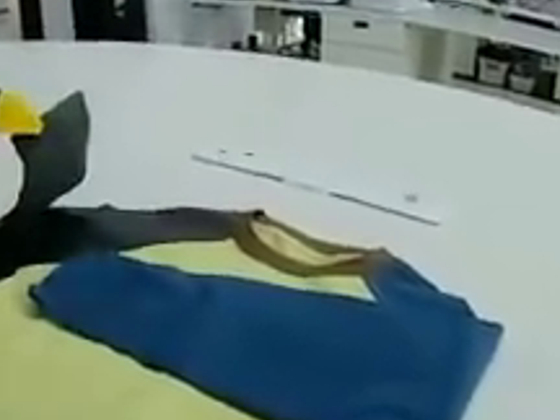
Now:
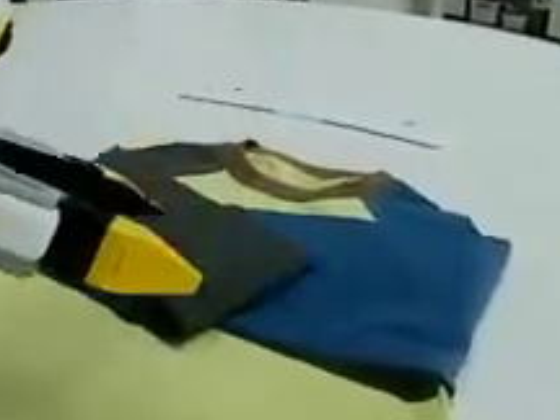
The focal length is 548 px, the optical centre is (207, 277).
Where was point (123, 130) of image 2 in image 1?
[134, 189]
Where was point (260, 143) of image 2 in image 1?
[267, 214]
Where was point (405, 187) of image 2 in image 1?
[405, 267]
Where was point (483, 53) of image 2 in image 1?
[488, 123]
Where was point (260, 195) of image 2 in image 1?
[263, 267]
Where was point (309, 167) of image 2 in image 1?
[313, 241]
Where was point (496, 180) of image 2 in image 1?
[494, 259]
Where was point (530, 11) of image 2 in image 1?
[538, 74]
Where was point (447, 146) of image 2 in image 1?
[448, 223]
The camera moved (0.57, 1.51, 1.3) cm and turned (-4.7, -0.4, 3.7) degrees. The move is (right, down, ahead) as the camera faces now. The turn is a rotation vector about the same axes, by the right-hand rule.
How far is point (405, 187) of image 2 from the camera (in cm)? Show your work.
Same point in image 1: (405, 267)
Lens distortion: too large to triangulate
Depth ≈ 39.6 cm
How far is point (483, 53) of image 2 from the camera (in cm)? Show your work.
Same point in image 1: (488, 123)
Lens distortion: too large to triangulate
Depth ≈ 68.7 cm
